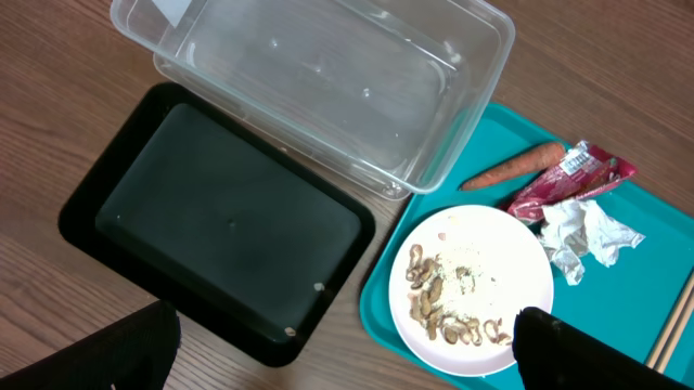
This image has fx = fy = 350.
fingertips nearer the red wrapper at (589, 173) or the shallow black rectangular tray at (196, 210)	The shallow black rectangular tray
distance from camera to the white tissue at (581, 232)	38.0 cm
gripper lateral delta to the white tissue at (581, 232)	25.4 cm to the right
the white plate at (492, 237) left/right of gripper	Right
